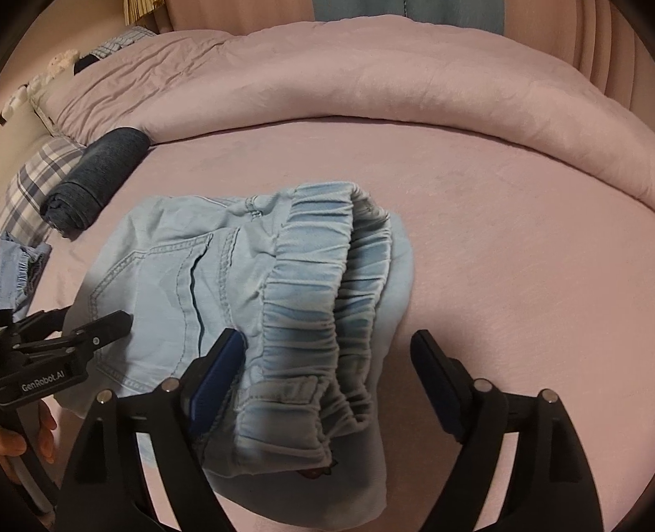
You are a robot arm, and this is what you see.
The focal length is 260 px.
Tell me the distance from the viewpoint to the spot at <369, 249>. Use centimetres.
14.3 cm
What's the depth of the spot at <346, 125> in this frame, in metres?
0.288 m
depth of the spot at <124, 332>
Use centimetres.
13.8 cm
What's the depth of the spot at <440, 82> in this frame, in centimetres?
22.1 cm
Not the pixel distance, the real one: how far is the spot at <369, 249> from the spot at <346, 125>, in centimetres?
22.1 cm
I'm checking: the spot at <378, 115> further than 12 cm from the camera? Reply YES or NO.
YES
